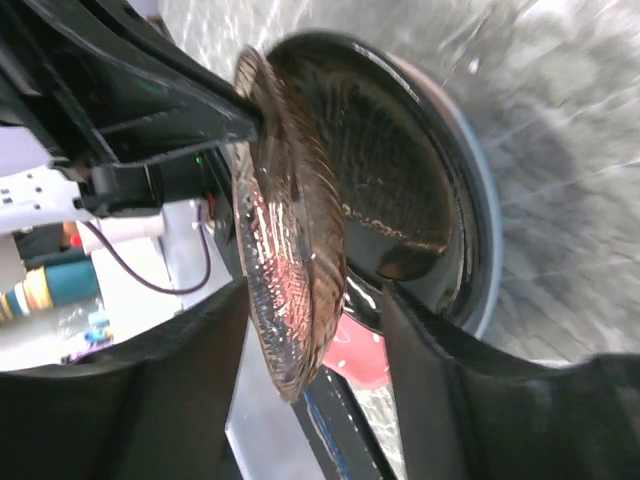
In this image, the depth of pixel (x=474, y=36) is roughly 17.5 centimetres.
In this image, the depth of pixel (x=35, y=281) is roughly 230.1 centimetres.
In this image, the depth of pixel (x=501, y=449) is roughly 5.2 centimetres.
